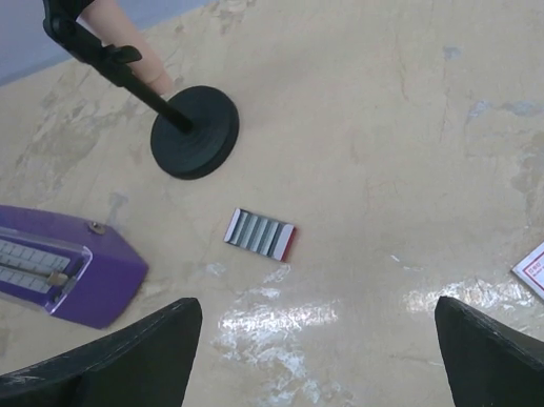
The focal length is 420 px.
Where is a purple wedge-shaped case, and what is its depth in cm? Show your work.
Position in the image: (64, 266)
Endpoints: (41, 309), (67, 215)
Span in pixels = √((67 - 41)² + (309 - 215)²) = 98 px
True span ≈ 10.1 cm
Depth = focal length × true span / span in pixels = 420 × 10.1 / 98 = 43.3 cm
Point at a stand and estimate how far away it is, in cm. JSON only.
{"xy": [196, 127], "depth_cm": 47.0}
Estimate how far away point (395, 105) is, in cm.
41.6
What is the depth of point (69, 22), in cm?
32.2
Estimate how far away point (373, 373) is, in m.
0.37
